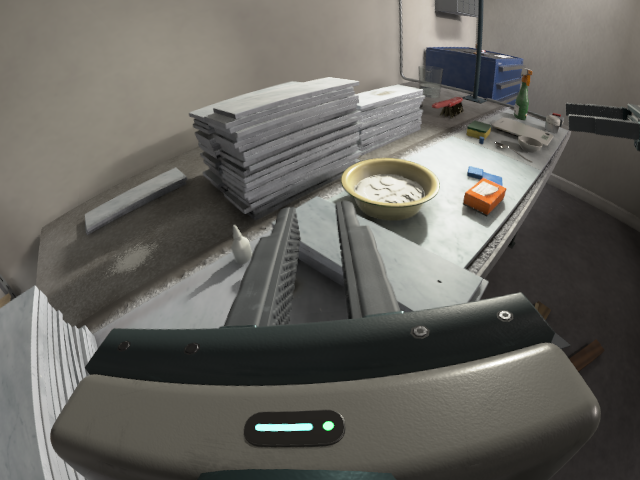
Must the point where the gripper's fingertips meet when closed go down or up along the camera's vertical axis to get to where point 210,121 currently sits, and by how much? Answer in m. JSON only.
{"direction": "up", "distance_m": 0.206}

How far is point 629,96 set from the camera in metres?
1.208

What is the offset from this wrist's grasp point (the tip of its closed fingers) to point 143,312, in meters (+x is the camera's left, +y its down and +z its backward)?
(0.279, 0.128, -0.220)

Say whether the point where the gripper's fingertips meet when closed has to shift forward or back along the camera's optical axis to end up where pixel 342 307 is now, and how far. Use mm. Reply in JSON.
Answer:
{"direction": "forward", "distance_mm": 211}

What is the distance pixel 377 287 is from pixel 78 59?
3.341 ft

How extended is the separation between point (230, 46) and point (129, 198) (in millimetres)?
627

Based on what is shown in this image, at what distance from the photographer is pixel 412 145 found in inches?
33.47

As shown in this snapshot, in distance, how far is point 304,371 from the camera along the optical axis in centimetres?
6.4

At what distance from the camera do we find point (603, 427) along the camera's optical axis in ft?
2.291

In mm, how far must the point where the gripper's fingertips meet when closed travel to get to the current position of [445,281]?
228

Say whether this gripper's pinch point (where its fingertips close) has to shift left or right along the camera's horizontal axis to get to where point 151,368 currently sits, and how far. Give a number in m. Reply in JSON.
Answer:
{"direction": "left", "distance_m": 0.042}

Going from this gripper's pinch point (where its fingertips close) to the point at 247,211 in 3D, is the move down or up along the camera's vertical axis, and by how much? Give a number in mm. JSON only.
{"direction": "up", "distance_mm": 44}

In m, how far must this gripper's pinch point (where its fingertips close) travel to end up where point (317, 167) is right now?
0.473

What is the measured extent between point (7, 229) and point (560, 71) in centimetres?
317.6

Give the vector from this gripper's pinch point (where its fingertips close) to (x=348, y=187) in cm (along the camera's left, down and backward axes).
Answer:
(-5.4, -8.3, -34.9)

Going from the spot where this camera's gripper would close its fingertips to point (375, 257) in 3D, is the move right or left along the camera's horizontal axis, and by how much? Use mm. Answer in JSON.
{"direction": "right", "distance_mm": 25}

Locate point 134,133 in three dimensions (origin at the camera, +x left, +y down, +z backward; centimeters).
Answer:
(59.6, -34.2, -83.0)

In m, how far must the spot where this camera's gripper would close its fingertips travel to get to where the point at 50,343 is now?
0.339

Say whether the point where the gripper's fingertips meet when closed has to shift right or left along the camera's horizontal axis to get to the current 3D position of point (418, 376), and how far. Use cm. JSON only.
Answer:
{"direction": "right", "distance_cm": 2.2}

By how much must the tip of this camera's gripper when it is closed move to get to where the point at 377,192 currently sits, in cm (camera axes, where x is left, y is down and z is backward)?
(-11.4, -8.0, -38.4)
